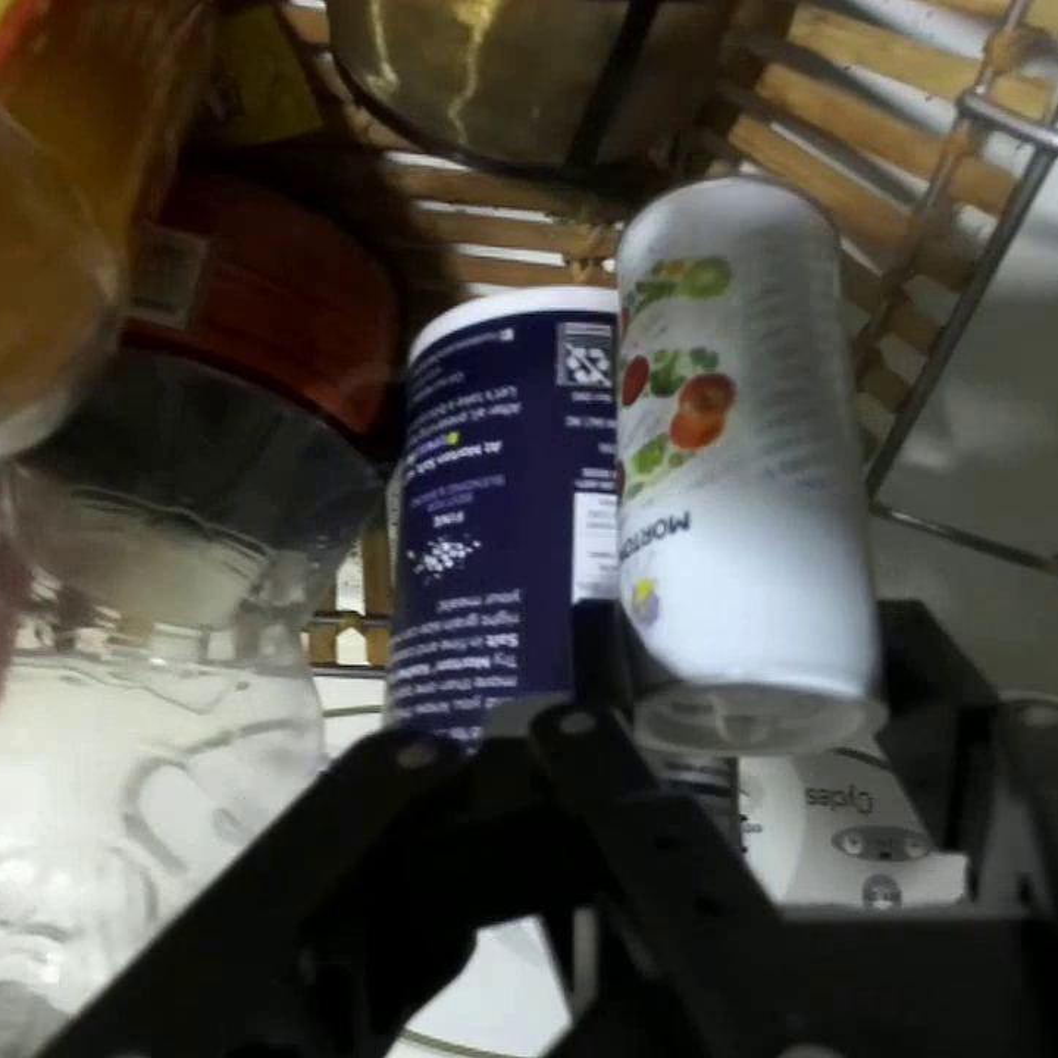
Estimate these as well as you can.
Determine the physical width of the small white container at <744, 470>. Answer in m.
0.037 m
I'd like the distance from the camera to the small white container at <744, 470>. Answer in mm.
159 mm
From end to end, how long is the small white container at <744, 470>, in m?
0.096 m
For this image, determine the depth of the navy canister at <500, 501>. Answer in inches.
9.3 in
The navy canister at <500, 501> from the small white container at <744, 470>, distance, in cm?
8.6 cm
